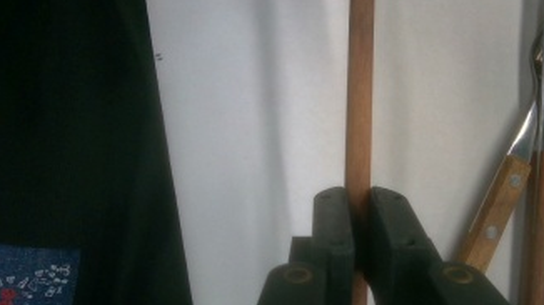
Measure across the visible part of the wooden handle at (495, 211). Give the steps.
True size ≈ 1.3 cm
Endpoints: (482, 205), (507, 217)
Apparent size = √((507 − 482)² + (217 − 205)²) = 28 px
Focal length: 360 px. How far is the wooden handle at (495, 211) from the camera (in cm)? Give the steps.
Distance = focal length × true size ÷ apparent size = 360 × 1.3 ÷ 28 = 16.7 cm
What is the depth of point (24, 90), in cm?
15.4
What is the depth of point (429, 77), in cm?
17.1
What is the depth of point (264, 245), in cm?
15.9
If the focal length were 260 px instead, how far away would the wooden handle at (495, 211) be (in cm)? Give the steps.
Distance = focal length × true size ÷ apparent size = 260 × 1.3 ÷ 28 = 12.1 cm
